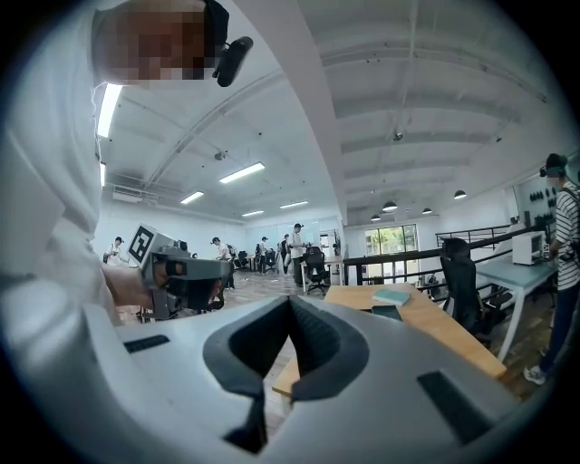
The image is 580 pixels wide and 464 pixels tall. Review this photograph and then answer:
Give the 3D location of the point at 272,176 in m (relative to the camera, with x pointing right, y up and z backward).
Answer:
(-0.595, 1.800, -4.438)

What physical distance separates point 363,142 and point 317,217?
11.330 feet

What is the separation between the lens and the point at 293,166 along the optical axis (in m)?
3.968

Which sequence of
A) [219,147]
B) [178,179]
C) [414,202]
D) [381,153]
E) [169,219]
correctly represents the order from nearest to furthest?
[219,147] → [381,153] → [178,179] → [169,219] → [414,202]

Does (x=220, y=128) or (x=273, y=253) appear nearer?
(x=220, y=128)

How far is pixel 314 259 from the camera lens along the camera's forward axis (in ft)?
9.925

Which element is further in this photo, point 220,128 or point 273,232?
point 273,232

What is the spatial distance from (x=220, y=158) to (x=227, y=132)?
0.854 m

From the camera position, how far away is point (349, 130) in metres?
2.548

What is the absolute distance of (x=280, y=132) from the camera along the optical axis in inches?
102.86

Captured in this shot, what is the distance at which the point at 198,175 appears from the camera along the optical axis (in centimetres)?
371.4

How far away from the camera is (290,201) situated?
6.156 metres

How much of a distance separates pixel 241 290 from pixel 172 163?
392.3cm

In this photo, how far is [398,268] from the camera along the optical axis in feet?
21.774

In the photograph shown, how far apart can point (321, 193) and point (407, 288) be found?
213.99 inches

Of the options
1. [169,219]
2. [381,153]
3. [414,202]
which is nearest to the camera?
[381,153]

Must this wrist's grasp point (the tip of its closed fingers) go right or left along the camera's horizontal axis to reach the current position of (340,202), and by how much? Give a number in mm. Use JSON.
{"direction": "right", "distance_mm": 1251}

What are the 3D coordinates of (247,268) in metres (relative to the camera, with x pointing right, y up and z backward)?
(-2.081, -1.962, -6.459)

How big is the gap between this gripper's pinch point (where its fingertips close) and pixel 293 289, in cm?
384.7

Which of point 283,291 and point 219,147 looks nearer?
point 219,147

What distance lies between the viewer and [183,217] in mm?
4625

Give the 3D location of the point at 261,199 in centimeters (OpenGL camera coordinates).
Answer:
(-136.4, 141.3, -639.3)

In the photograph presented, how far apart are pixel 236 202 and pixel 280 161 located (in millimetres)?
3487

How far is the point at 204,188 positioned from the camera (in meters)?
4.526

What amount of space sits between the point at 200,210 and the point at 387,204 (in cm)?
697.9

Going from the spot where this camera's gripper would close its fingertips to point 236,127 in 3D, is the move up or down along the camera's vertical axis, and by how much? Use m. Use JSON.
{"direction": "up", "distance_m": 2.121}

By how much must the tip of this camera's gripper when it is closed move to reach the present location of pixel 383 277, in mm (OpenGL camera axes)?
(1054, -490, -1193)
